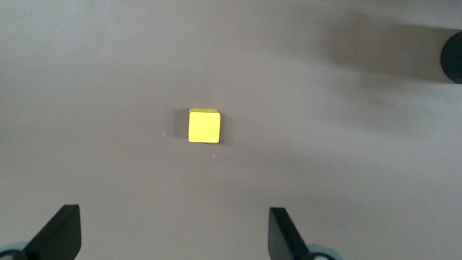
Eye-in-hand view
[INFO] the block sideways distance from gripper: 0.025 m to the right
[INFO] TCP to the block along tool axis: 0.358 m
